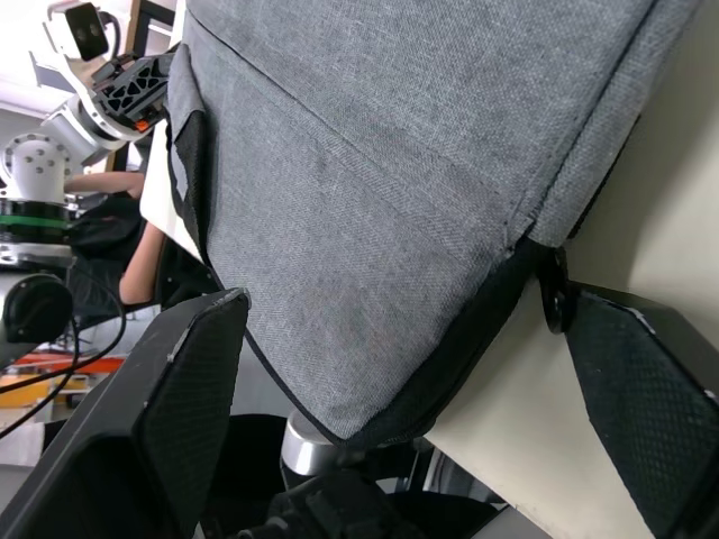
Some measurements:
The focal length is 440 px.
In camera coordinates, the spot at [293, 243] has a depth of 14.0cm.
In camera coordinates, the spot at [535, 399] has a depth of 10.4cm.
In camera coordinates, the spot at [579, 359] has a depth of 8.7cm.
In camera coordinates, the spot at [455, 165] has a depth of 8.7cm.
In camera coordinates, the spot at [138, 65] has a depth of 34.6cm.
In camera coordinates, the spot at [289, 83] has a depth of 13.9cm.
